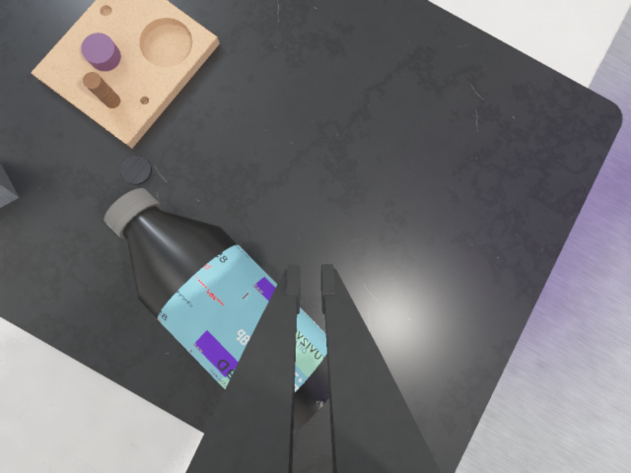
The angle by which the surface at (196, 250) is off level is 28°.
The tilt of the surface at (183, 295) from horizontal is 11°.
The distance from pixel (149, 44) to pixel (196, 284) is 18.5 centimeters.
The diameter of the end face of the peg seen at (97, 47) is 2.1 centimeters.
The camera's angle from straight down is 7°.
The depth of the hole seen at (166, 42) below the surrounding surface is 0.7 centimeters.
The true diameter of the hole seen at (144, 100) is 0.6 centimeters.
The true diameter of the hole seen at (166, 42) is 3.6 centimeters.
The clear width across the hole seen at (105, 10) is 0.8 centimeters.
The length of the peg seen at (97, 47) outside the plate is 1.1 centimeters.
